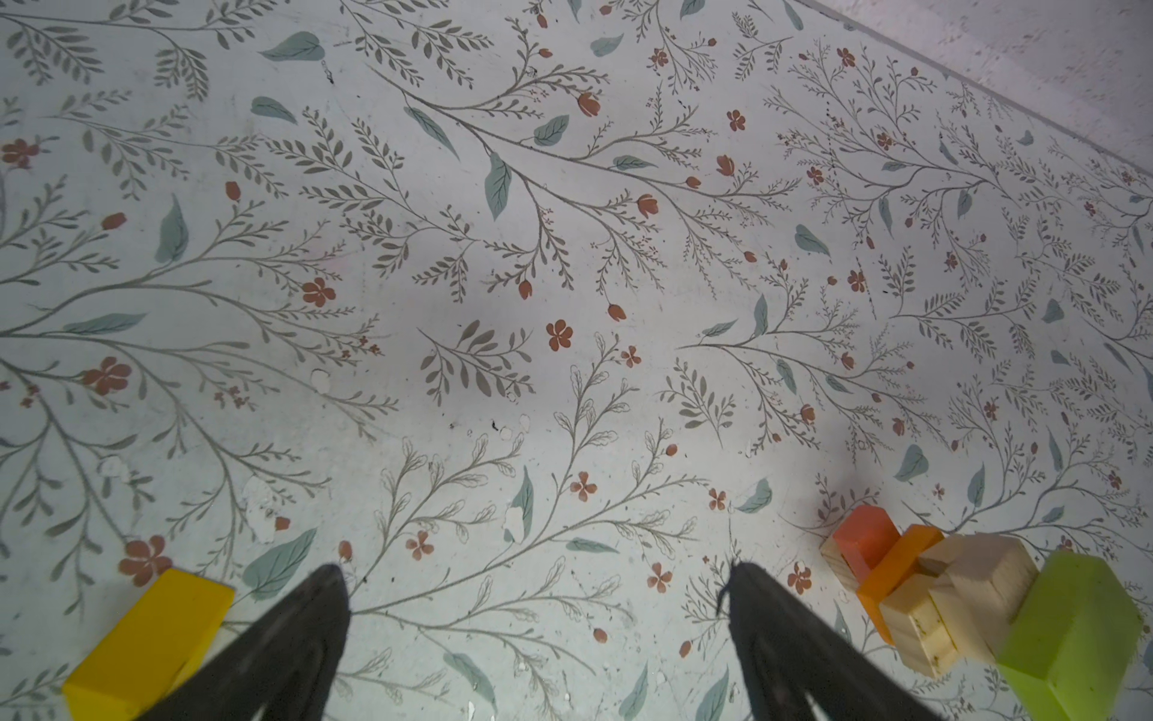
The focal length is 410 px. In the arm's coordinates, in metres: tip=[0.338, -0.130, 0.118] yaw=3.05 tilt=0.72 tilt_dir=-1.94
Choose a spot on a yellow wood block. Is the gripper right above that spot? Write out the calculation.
Yellow wood block: at (950, 604)
Spot straight below the gripper: (484, 518)
Error right in the image ≈ 0.204 m
Error up in the image ≈ -0.034 m
Image right, in the arm's axes = (cos(yaw), sin(yaw)) = (cos(3.05), sin(3.05)) = (-0.996, 0.091)
Image up, in the arm's axes = (-sin(yaw), cos(yaw)) = (-0.091, -0.996)
Move = error right · image right + error up · image up = 0.204 · (-0.996, 0.091) + (-0.034) · (-0.091, -0.996) = (-0.200, 0.052) m
Goal = tip + move = (0.338, -0.130) + (-0.200, 0.052) = (0.138, -0.078) m
Length of the move = √((-0.200)² + 0.052²) = 0.207 m
Lined up (within 0.02 m)? 0.207 ≥ 0.02, so no
